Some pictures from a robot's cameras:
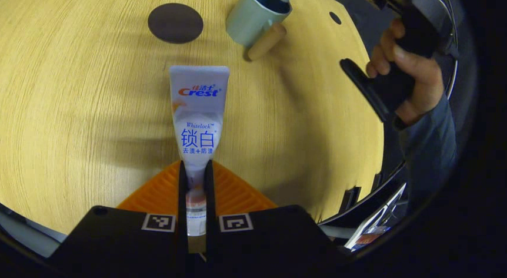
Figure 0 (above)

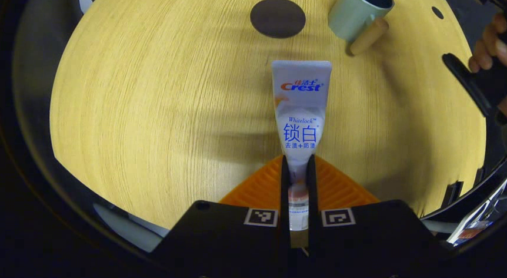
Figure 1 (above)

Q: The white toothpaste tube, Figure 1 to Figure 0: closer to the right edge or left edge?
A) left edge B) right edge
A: A)
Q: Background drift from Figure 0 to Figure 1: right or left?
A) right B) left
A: A)
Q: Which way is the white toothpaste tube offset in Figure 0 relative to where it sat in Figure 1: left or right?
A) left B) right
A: A)
